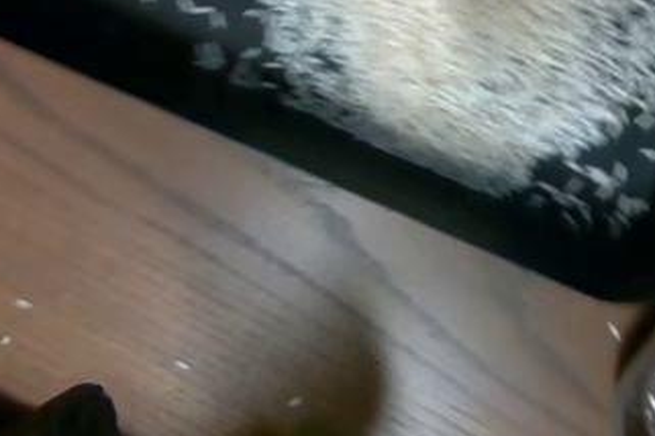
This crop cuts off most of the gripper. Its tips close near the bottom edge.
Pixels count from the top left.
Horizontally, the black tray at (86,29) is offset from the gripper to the left.
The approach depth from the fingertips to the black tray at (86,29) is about 7.3 in.
